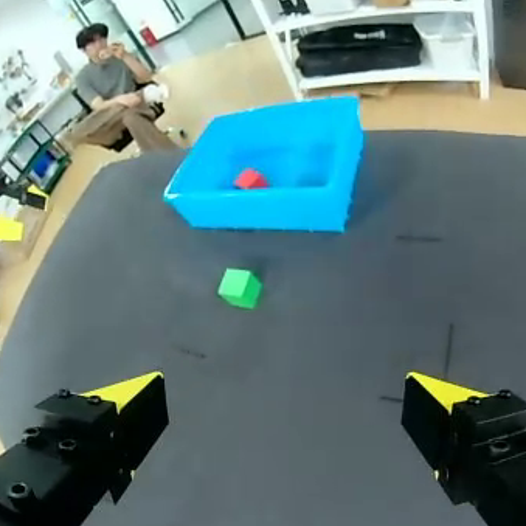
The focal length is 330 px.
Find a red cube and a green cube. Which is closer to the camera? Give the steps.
Red cube: pixel (249, 179), depth ~ 41.0 cm
Green cube: pixel (239, 284), depth ~ 33.3 cm
Comparison: 33.3 < 41.0
Closer to the camera: green cube
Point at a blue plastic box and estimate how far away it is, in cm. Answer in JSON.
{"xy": [304, 145], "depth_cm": 45.0}
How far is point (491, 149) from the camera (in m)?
0.348
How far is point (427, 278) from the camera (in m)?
0.298
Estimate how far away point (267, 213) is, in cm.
36.1
